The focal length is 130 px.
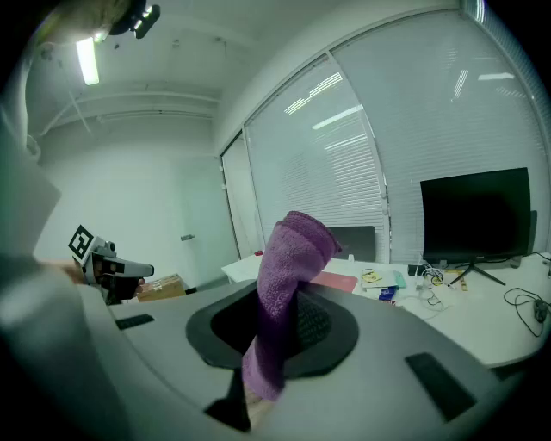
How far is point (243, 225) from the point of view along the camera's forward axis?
2455mm

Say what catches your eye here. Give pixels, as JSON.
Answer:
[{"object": "cloth", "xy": [284, 288]}]

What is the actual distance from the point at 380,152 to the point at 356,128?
210 millimetres

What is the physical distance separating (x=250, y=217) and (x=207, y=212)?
30.16 inches

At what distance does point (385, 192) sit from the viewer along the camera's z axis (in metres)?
0.604

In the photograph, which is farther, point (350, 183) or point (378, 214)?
point (350, 183)

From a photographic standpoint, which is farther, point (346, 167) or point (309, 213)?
point (309, 213)

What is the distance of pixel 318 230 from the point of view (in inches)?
3.94

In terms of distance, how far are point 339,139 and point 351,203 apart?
1.417 feet

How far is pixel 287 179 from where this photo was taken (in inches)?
44.61

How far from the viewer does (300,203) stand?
108.5 centimetres

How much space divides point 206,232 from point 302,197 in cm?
178.0

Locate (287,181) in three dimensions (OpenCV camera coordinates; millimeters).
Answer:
(98, -331, 1136)

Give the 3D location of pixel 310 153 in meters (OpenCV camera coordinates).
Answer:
(0.256, -0.496, 0.924)

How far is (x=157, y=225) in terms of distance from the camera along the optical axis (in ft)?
5.386

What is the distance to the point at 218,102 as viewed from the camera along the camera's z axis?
6.492 ft

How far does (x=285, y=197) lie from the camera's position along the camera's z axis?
1.194m
